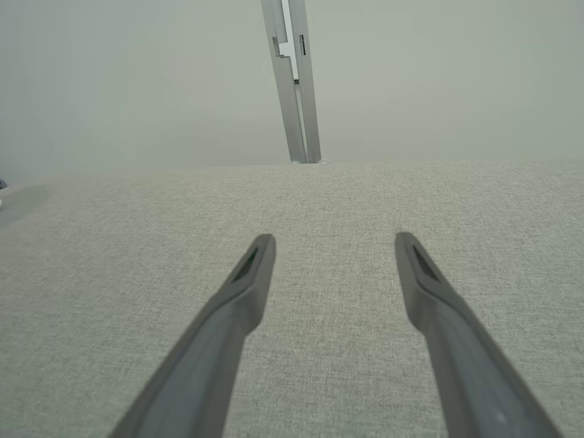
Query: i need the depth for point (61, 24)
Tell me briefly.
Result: Approximately 673 millimeters.
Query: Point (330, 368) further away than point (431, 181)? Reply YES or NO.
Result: NO
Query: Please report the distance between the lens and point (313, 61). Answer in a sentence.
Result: That's 595 millimeters.
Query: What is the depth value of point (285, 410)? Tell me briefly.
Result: Somewhere near 153 millimeters.
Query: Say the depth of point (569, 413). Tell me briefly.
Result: Roughly 125 millimeters from the viewpoint.
